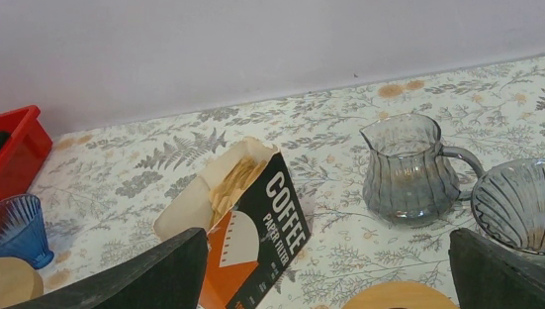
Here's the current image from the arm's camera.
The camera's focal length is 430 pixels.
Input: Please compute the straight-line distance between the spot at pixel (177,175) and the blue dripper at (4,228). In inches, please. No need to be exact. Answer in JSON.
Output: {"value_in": 9}
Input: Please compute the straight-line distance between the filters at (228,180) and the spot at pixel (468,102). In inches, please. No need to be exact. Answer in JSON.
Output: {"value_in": 15}
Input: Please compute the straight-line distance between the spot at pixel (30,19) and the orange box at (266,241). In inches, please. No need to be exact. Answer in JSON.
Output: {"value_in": 24}
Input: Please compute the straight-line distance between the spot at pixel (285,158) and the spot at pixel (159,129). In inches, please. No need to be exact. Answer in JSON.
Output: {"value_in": 11}
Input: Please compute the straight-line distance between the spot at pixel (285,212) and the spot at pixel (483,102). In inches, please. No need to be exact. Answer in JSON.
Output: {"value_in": 14}
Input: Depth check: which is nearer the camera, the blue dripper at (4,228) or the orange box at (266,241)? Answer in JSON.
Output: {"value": "orange box"}
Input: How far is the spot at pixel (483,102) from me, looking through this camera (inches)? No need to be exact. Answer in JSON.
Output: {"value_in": 23}
